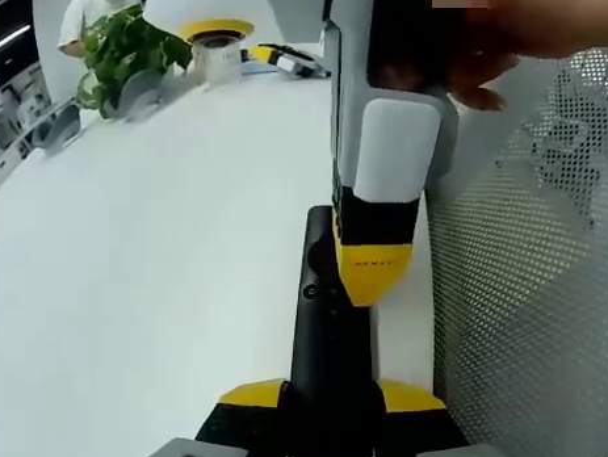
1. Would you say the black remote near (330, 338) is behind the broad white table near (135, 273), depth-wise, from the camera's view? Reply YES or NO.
NO
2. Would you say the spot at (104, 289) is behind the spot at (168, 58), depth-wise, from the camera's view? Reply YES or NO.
NO
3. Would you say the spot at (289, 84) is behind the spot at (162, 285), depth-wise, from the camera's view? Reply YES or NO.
YES
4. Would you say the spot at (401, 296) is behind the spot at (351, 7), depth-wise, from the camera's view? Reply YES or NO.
YES
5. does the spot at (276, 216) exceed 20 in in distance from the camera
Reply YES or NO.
NO
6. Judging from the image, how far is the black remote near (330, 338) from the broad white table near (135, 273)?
Looks like 5.9 in.
